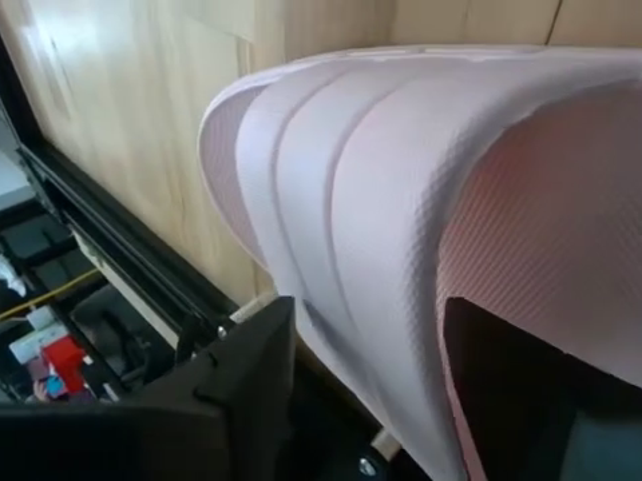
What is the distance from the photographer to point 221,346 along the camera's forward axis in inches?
3.03

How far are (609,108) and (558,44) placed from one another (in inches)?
0.96

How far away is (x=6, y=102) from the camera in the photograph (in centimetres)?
38.9

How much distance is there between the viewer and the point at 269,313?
93mm

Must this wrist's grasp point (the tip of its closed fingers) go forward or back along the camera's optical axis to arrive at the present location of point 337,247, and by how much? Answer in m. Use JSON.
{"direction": "back", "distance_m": 0.029}

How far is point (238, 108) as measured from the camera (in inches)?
5.07

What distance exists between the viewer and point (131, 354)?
8.534 feet

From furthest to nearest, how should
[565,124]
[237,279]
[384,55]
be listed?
[237,279] > [384,55] > [565,124]

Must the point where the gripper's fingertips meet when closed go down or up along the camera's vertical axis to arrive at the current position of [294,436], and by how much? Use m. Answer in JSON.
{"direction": "down", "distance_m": 0.080}

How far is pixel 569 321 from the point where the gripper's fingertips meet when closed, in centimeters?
5.0

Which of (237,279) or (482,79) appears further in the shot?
(237,279)

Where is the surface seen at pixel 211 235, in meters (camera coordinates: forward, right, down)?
(0.266, -0.066, -0.003)

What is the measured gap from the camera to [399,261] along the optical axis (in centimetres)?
6.5

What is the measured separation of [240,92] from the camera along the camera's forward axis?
0.415 ft

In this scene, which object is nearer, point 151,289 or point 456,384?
point 456,384

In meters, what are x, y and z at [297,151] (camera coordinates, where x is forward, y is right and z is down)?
(0.087, -0.005, -0.018)

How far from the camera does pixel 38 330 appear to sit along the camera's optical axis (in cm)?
211.8

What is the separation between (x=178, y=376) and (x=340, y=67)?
0.241 feet

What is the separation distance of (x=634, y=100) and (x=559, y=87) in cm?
2.7

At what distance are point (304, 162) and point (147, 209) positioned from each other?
26.2 cm

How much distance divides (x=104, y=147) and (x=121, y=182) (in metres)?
0.026

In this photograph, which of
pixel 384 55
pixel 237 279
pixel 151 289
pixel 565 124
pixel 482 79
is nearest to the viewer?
pixel 482 79

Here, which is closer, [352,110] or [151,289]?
[352,110]

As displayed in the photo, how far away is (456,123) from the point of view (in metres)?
0.060

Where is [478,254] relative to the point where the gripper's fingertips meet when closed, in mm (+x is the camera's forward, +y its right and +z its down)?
(7, 28, -16)

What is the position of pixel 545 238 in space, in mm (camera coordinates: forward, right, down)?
(102, 54, 0)

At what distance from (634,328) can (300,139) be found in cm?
9.0
